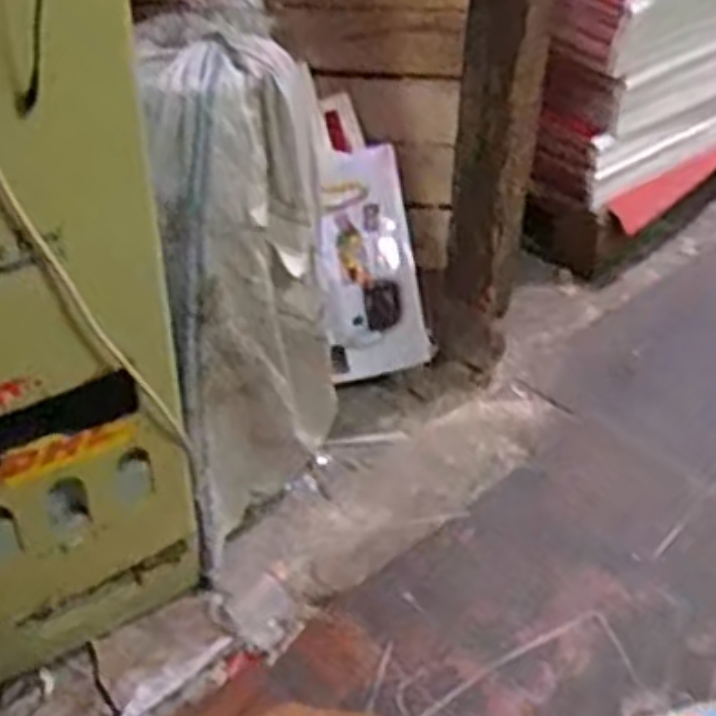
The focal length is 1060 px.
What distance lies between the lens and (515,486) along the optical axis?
1.33 m

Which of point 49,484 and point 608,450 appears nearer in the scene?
point 49,484

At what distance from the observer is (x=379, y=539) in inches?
50.20

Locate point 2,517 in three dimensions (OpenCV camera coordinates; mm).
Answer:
(-347, 157, 1032)

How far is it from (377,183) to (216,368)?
0.50 m

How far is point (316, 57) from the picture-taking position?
158.8cm

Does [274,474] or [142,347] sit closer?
[142,347]

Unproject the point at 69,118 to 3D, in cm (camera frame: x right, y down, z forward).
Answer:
(-22.7, -18.7, 85.7)

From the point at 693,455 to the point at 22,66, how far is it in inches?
38.67

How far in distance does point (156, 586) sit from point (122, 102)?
55.4 cm

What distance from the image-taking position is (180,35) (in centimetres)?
110.0

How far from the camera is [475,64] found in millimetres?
1314

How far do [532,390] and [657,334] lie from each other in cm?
26.7

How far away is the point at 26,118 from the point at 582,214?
1091 millimetres

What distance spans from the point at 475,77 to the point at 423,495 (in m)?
0.52

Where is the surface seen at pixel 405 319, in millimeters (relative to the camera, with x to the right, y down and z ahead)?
(67, -51, 1491)

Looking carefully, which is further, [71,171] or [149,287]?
[149,287]

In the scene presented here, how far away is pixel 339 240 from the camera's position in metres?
1.52

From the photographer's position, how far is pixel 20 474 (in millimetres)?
1018

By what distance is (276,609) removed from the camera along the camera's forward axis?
3.904 feet

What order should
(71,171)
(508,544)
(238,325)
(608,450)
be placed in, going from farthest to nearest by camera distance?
(608,450) > (508,544) > (238,325) > (71,171)

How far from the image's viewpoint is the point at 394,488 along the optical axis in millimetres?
1339

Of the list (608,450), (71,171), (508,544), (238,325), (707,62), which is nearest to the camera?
(71,171)
